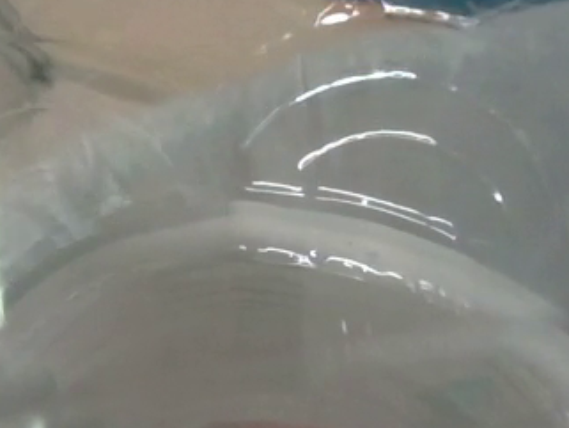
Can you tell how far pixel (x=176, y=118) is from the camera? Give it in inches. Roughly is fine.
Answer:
7
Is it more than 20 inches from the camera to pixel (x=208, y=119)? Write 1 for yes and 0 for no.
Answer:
0
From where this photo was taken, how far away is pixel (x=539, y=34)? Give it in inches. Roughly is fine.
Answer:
6
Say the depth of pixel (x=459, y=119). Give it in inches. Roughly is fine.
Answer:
7
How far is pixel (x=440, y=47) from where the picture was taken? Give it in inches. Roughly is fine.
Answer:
6
